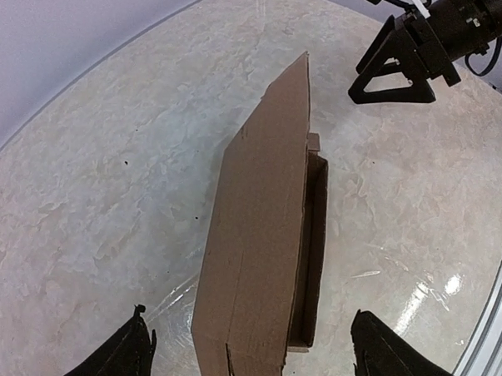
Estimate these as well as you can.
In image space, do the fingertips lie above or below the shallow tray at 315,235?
below
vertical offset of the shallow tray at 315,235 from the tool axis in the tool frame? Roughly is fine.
0.08 m down
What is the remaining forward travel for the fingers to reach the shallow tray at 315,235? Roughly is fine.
roughly 0.17 m
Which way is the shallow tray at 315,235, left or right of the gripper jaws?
right
